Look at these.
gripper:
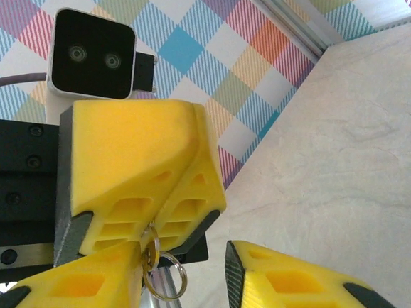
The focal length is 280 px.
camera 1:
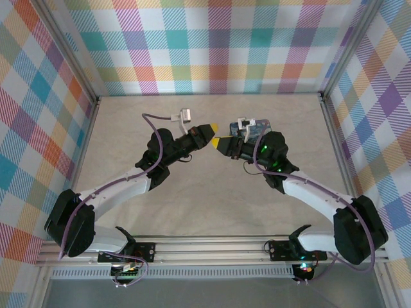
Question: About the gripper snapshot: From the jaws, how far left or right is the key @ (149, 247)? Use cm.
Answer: Left by 1.2 centimeters

